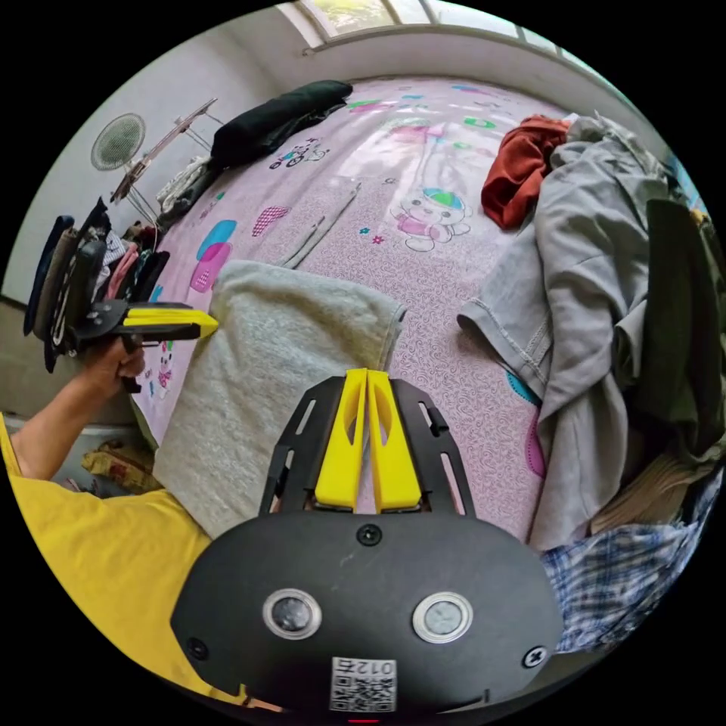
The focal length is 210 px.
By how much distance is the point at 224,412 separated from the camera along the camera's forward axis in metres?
0.241

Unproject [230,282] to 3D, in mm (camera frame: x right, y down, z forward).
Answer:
(-178, -117, 235)

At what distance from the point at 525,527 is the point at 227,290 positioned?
1.586ft

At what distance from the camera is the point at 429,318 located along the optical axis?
23.2 cm

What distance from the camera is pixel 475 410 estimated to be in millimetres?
206

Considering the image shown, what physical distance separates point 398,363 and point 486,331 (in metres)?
0.101

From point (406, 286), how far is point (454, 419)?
16.3 cm

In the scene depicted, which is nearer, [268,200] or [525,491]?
[525,491]

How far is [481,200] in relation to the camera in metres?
0.224

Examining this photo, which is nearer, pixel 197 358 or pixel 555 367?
pixel 555 367

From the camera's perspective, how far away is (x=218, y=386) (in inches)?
9.71

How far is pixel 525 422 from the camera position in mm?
190

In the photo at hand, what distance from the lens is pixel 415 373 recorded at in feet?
0.743

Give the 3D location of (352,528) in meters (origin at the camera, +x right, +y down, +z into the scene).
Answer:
(-0.003, 0.040, 0.046)

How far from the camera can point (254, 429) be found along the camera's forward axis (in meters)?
0.225

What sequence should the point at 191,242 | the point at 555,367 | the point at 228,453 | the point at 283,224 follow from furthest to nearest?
the point at 191,242 → the point at 283,224 → the point at 228,453 → the point at 555,367

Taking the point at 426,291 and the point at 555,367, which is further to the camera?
the point at 426,291

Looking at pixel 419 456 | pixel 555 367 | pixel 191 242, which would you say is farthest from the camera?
pixel 191 242

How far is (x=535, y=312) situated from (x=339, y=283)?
221 millimetres

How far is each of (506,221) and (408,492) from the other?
1.116ft

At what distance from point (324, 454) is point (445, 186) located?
40.4 centimetres

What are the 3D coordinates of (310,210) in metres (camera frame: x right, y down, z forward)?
(-0.095, -0.283, 0.306)

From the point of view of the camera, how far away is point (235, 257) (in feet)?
1.136
